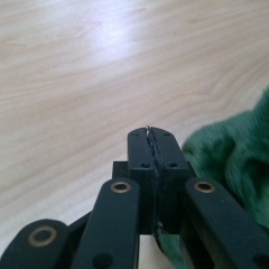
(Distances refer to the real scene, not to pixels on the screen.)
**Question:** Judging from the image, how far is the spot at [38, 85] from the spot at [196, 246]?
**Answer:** around 8.7 in

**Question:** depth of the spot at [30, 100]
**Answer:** around 9.0 in

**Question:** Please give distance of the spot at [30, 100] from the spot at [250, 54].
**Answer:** around 10.4 in

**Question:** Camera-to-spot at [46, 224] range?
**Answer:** around 2.3 in

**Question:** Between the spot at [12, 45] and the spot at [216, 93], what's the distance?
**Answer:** around 9.1 in

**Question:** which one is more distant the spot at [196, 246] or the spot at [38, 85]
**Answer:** the spot at [38, 85]

